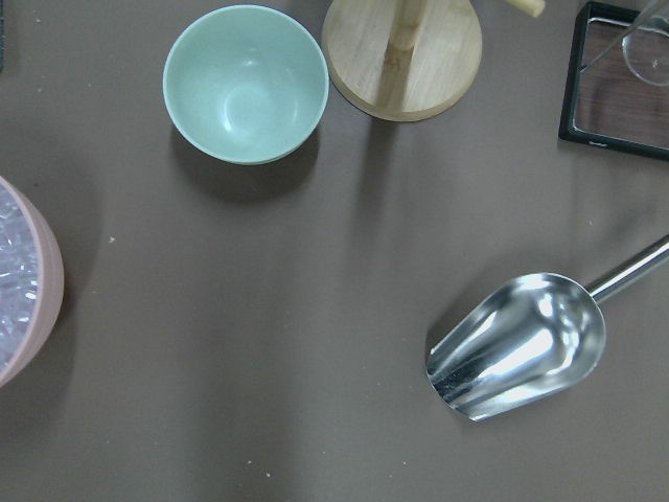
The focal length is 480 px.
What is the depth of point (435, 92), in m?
0.447
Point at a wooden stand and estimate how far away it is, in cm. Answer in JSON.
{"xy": [402, 58], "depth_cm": 44.8}
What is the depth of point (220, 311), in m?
0.430
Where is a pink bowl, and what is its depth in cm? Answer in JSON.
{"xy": [49, 261], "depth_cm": 35.1}
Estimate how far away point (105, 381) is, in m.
0.421
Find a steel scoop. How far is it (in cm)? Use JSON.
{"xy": [533, 340], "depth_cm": 40.6}
